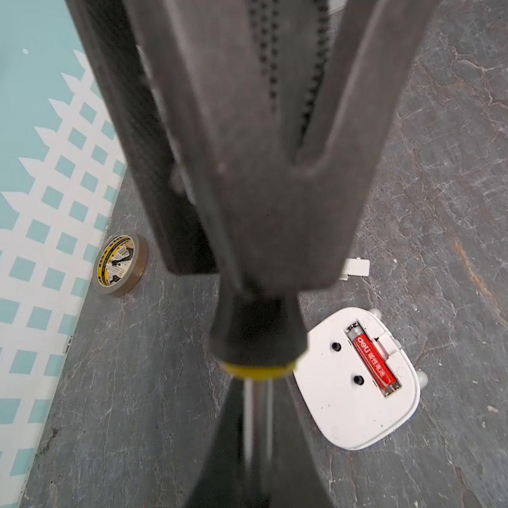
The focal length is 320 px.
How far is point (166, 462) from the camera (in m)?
0.344
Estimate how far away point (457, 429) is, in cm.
24.4
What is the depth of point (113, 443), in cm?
38.5
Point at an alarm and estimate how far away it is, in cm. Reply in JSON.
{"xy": [340, 407], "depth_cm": 25.4}
